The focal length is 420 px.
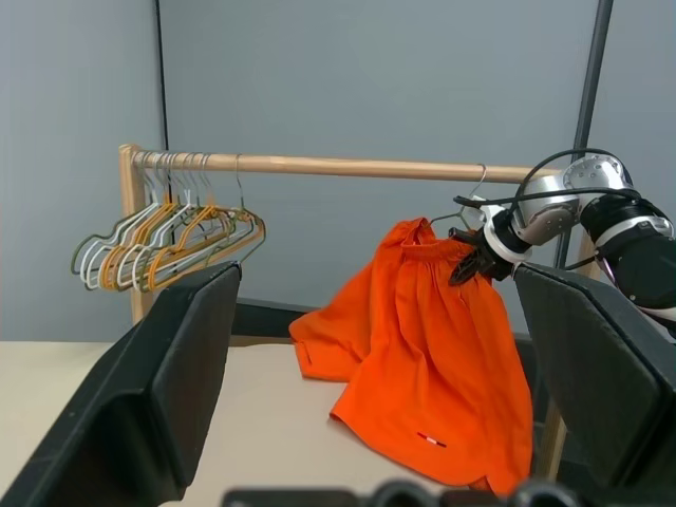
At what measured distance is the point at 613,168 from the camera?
414 millimetres

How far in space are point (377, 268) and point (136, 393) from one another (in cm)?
62.7

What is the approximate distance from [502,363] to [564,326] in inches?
18.93

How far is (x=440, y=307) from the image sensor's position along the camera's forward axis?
23.95 inches

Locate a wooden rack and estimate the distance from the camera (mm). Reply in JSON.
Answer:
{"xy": [316, 166], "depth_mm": 644}

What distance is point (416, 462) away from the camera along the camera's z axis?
457 millimetres

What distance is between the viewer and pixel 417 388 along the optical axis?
22.00 inches

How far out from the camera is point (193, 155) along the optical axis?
0.643 metres

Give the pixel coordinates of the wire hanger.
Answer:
[482,180]

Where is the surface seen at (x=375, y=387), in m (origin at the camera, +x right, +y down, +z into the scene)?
(0.055, 0.182, 0.564)

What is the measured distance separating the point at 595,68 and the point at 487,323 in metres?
0.864

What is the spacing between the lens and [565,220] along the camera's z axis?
0.436 meters

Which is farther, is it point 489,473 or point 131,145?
point 131,145

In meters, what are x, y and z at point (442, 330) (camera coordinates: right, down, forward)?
(0.152, 0.109, 0.590)

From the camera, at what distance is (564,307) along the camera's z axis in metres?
0.083

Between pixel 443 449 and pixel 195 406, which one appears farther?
pixel 443 449

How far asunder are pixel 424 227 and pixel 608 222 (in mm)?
313

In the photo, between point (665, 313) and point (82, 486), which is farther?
point (665, 313)

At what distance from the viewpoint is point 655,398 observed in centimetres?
6.0
